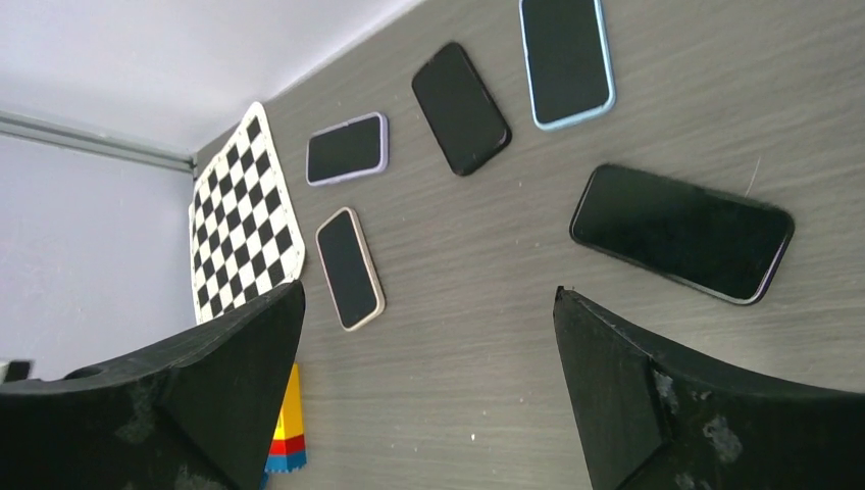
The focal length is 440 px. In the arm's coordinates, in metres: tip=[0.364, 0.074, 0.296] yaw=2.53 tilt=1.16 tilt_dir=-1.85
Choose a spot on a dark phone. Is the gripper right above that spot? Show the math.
Dark phone: at (707, 237)
Going straight down, the gripper lands at: (636, 311)
Error right in the image ≈ 0.058 m
Error up in the image ≈ 0.055 m
Image right, in the arm's axes = (cos(yaw), sin(yaw)) = (cos(2.53), sin(2.53)) = (-0.819, 0.574)
Image up, in the arm's axes = (-sin(yaw), cos(yaw)) = (-0.574, -0.819)
Move = error right × image right + error up × image up = 0.058 × (-0.819, 0.574) + 0.055 × (-0.574, -0.819) = (-0.079, -0.012) m
Target = tip + move = (0.364, 0.074) + (-0.079, -0.012) = (0.285, 0.062) m
Distance to move = √((-0.079)² + (-0.012)²) = 0.080 m
Lined up (within 0.02 m)? 0.080 ≥ 0.02, so no
